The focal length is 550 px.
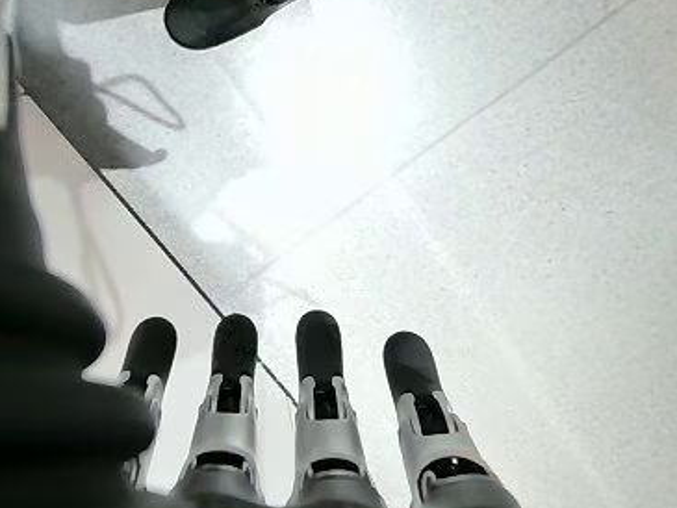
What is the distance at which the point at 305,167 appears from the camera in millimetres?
554

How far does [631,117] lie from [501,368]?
0.28 m

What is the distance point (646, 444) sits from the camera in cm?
69.8

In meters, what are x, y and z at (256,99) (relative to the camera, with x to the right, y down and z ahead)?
(-0.079, -0.150, 0.530)

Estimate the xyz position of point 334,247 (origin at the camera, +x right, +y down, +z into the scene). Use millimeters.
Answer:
(-5, -7, 580)

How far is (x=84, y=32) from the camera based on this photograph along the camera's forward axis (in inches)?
19.34

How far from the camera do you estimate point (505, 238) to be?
60.6 cm

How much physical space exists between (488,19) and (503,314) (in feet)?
0.97

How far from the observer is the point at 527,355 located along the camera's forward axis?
0.65m

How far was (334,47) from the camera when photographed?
52.9 centimetres

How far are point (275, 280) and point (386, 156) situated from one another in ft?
0.56

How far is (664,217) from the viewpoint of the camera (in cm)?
62.3

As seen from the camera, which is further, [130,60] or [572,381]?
[572,381]

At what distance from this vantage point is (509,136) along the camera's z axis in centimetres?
57.6

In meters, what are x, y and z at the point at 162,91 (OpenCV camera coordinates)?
(-0.169, -0.158, 0.515)

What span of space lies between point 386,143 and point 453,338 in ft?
0.74

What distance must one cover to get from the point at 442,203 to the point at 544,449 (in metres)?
0.32

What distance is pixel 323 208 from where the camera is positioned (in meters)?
0.57

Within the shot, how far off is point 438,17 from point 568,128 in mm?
169

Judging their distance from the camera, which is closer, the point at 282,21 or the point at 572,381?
the point at 282,21
